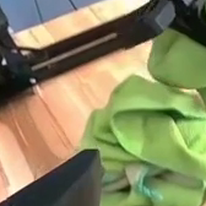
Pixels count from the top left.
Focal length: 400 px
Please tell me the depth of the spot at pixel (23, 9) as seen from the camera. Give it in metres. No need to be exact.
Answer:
2.75
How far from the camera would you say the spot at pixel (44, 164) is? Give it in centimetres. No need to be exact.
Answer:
59
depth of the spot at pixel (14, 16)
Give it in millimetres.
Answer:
2696
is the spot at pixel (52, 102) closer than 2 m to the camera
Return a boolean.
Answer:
true
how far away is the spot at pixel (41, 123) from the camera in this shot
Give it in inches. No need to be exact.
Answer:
26
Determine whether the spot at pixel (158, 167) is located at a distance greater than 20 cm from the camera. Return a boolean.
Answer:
true
